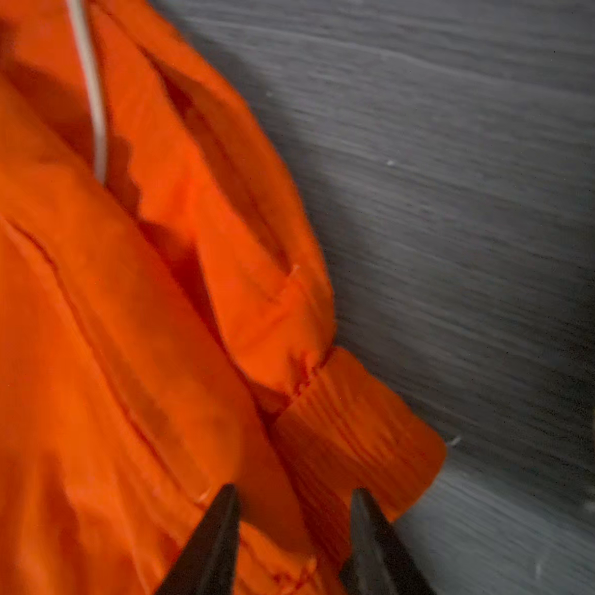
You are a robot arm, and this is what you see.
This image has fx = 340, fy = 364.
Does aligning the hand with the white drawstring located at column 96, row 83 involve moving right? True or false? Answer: False
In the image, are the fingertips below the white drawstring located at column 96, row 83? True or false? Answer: True
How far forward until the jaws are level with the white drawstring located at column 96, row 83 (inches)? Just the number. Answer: 3.6
